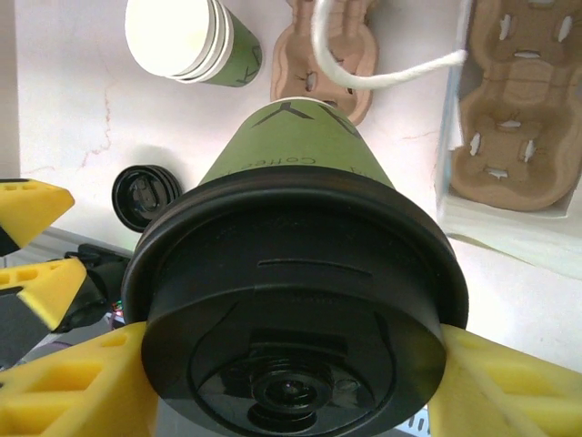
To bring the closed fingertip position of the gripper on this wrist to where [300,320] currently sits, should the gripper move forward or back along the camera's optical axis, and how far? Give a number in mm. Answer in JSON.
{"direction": "back", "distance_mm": 28}

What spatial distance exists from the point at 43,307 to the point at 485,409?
226 mm

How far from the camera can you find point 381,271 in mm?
68

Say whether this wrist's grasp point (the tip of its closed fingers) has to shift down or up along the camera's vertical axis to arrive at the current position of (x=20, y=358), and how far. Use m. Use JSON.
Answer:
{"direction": "down", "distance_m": 0.049}

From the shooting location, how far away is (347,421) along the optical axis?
0.294 ft

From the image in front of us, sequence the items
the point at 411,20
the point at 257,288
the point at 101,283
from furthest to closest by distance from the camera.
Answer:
the point at 101,283 → the point at 411,20 → the point at 257,288

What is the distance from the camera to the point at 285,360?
0.072m

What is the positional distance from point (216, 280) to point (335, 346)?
0.087 ft

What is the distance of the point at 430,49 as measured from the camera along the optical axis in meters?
0.363

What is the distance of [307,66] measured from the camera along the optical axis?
38.6 centimetres

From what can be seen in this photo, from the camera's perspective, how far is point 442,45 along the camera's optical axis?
0.358 metres

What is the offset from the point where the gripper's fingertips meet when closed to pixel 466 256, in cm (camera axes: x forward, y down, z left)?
(28.8, 0.7, -18.9)

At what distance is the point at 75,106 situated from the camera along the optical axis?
1.801 feet

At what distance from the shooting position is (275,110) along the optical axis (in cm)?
13.7

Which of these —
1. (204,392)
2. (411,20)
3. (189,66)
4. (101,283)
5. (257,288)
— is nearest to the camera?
(257,288)

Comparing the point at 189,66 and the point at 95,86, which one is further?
the point at 95,86

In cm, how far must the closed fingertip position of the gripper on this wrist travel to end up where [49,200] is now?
28.2

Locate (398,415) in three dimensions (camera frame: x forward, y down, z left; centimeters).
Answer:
(8.8, 4.9, -2.7)

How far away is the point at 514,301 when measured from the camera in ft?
1.219

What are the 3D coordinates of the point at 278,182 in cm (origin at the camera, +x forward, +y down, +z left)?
(7.0, -0.7, 0.2)

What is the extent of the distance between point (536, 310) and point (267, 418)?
38.3 cm

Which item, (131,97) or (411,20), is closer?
(411,20)

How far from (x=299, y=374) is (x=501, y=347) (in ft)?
0.149

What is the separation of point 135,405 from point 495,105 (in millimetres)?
360

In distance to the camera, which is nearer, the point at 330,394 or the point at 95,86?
the point at 330,394

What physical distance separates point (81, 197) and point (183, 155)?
21.5 centimetres

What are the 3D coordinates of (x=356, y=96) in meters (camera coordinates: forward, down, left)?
(0.344, -0.117, -0.065)
